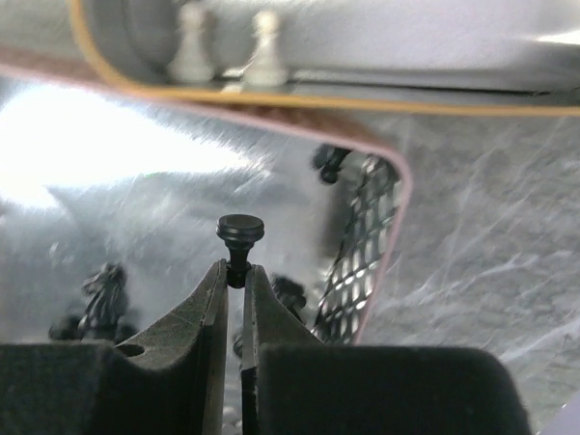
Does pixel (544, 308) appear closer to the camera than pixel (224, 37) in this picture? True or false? False
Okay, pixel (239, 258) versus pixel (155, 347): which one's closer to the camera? pixel (155, 347)
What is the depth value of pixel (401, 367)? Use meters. 0.03
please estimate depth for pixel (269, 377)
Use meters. 0.03
